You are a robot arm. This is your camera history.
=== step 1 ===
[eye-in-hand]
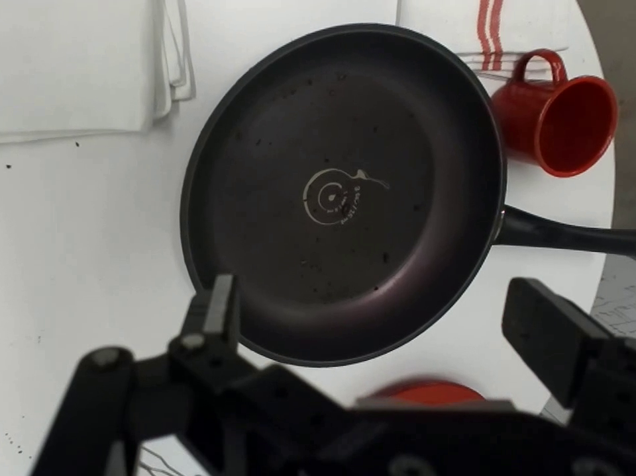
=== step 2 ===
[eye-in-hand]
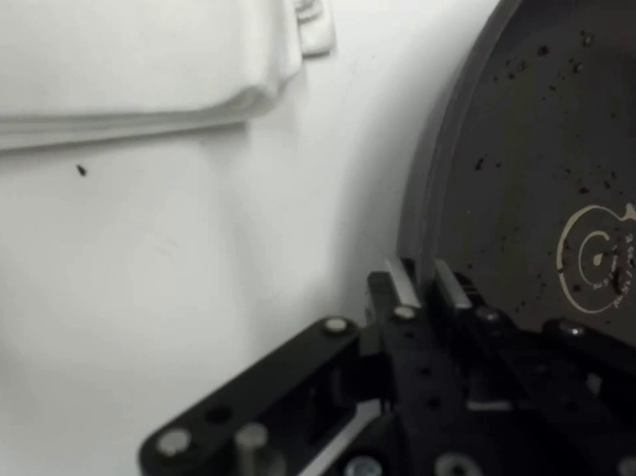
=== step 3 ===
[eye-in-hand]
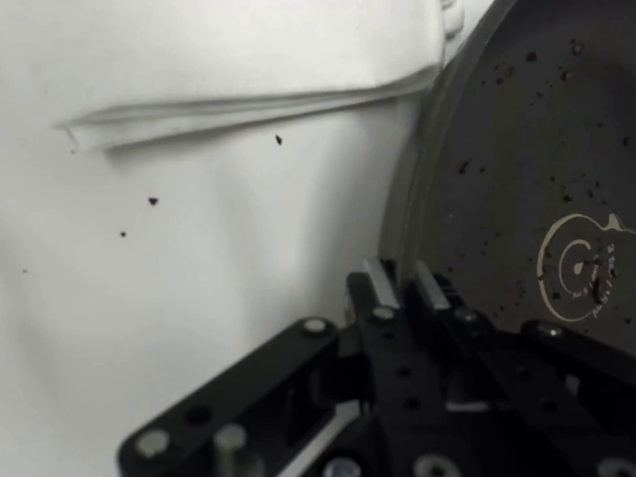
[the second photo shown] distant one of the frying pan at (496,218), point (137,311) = the frying pan at (496,218)
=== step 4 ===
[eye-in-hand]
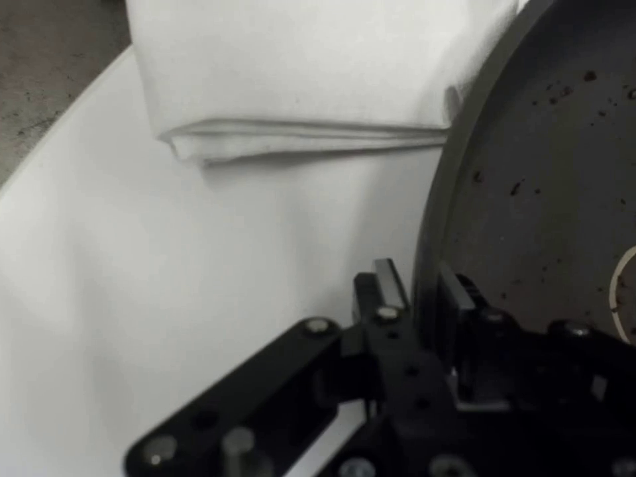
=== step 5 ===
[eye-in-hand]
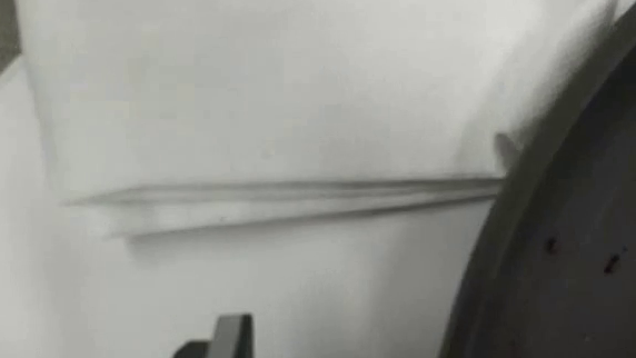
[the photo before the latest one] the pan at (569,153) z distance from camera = 198 mm
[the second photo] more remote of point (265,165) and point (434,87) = point (434,87)
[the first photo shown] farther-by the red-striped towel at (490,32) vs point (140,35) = 121 mm
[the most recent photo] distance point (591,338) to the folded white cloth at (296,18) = 120 mm
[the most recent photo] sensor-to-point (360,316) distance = 221 mm
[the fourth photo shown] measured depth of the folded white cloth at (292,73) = 178 mm
